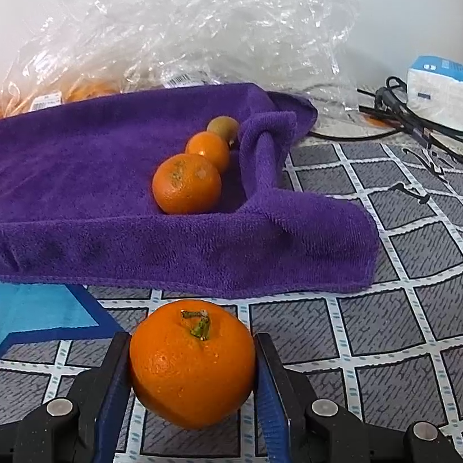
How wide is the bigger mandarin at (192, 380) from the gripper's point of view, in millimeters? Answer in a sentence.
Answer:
The width across the bigger mandarin at (192, 380) works out to 37 mm.
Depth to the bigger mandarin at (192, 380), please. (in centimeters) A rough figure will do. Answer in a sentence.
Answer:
The bigger mandarin at (192, 380) sits 9 cm from the camera.
